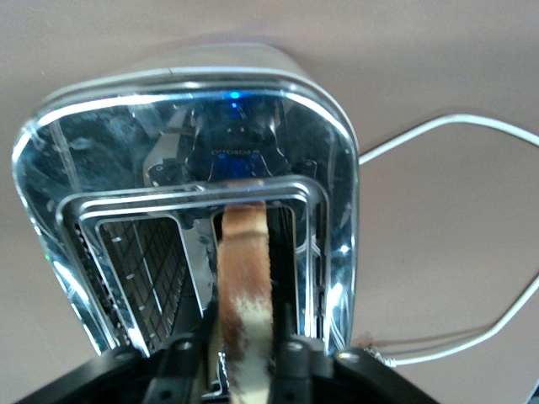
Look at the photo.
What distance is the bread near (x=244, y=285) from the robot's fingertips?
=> Distance is 2.0 inches.
